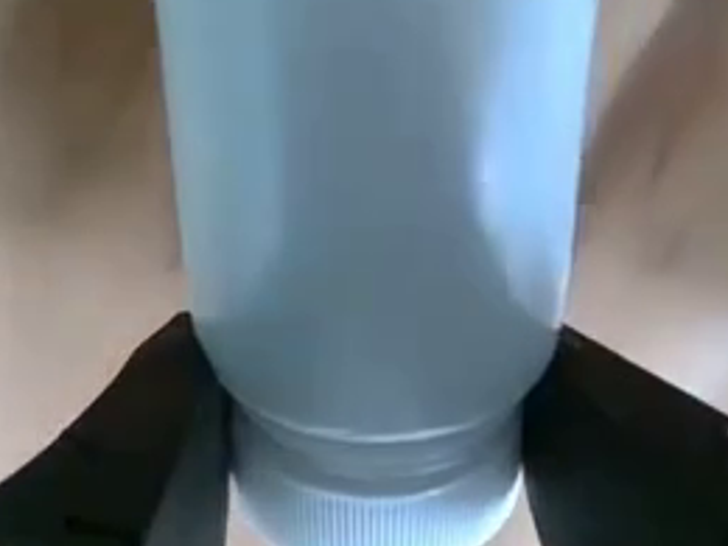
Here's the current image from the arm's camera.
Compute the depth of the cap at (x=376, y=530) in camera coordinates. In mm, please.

It's roughly 89 millimeters from the lens.

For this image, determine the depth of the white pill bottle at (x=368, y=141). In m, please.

It's about 0.070 meters away.

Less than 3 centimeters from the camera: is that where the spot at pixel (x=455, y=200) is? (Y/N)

N.

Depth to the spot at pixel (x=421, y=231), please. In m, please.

Its depth is about 0.074 meters.

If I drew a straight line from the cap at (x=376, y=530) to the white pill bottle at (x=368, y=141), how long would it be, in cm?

They're about 3.9 centimeters apart.

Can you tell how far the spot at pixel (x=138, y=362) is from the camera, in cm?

9.0 centimeters from the camera.

